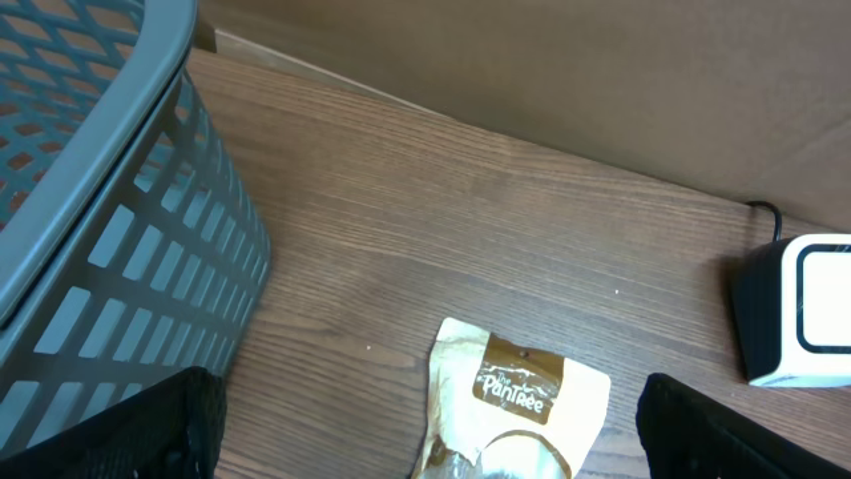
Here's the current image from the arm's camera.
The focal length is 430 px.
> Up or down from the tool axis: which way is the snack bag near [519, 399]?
down
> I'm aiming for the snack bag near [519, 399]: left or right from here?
right
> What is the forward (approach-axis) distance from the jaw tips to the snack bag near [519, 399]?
19.2cm
